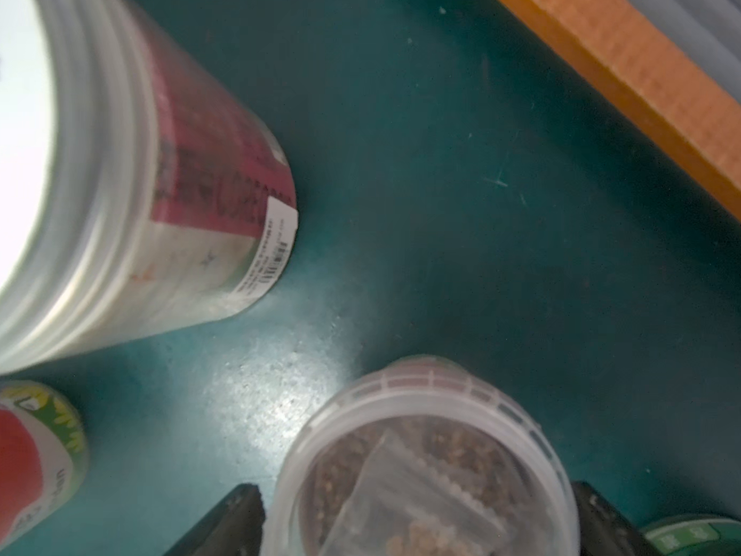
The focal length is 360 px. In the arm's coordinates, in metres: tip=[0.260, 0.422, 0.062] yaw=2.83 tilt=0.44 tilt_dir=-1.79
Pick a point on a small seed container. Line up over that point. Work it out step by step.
Small seed container: pixel (422, 501)
Going straight down, the gripper lands at: (407, 507)
Offset right in the picture: about 0.004 m
Offset up in the picture: about 0.011 m
Picture right, in the arm's axes = (cos(yaw), sin(yaw)) = (cos(2.83), sin(2.83)) = (-0.952, 0.307)
Picture up, in the arm's axes = (-sin(yaw), cos(yaw)) = (-0.307, -0.952)
Move = offset right * picture right + offset up * picture up = 0.004 * (-0.952, 0.307) + 0.011 * (-0.307, -0.952) = (-0.007, -0.009) m
Goal = tip + move = (0.260, 0.422) + (-0.007, -0.009) = (0.253, 0.413) m
Distance to move = sqrt((-0.007)^2 + (-0.009)^2) = 0.011 m
Lined up before moving (within 0.02 m)? 0.011 < 0.02, so yes
